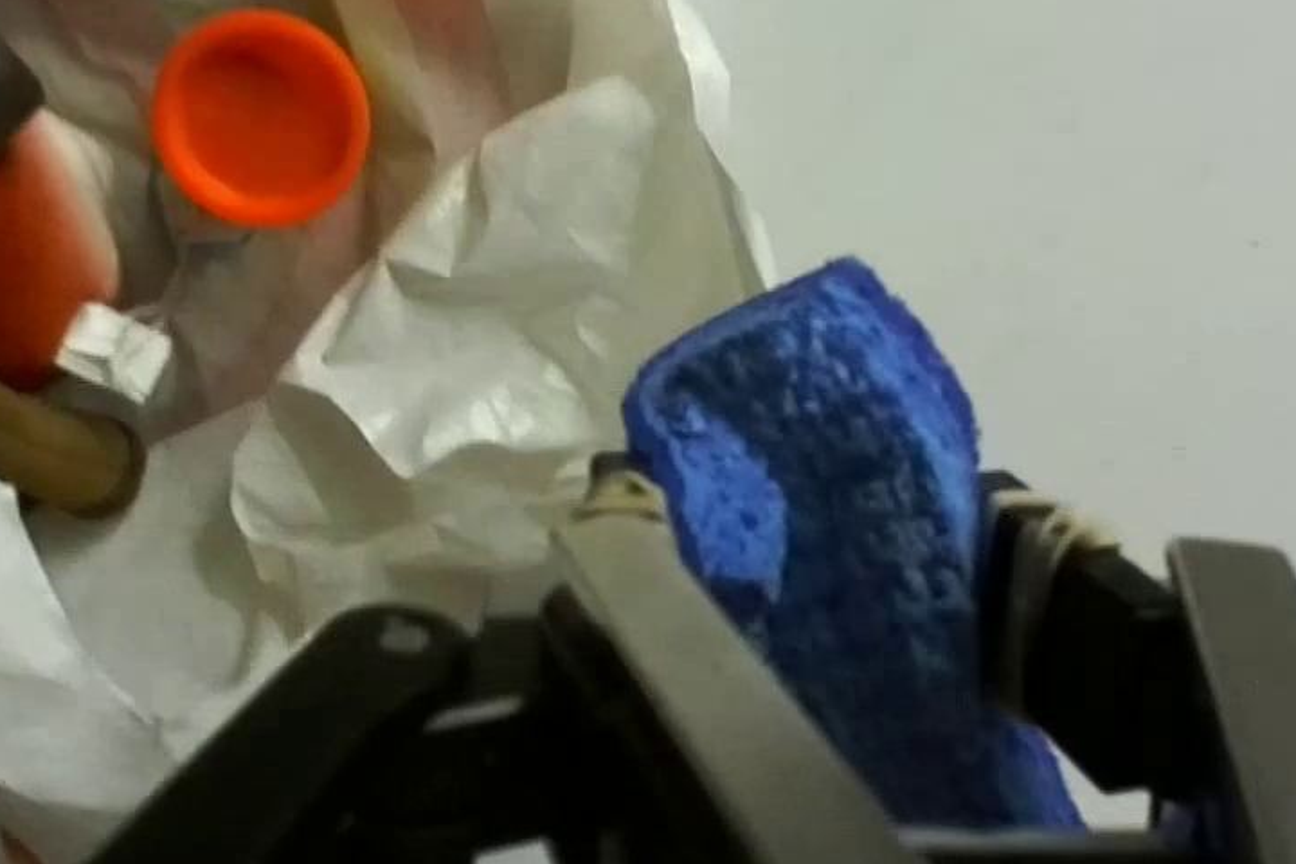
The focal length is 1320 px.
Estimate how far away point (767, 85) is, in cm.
37.3
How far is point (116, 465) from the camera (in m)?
0.35
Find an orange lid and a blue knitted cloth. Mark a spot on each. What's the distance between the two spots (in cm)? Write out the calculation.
Orange lid: at (258, 99), depth ≈ 31.8 cm
Blue knitted cloth: at (794, 414), depth ≈ 15.4 cm
Gap in the image plane ≈ 12.3 cm
Depth gap = 31.8 − 15.4 = 16.4 cm
Total distance = √(gap in the image plane² + depth gap²) = √(12.3² + 16.4²) = 20.5 cm
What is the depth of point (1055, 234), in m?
0.39
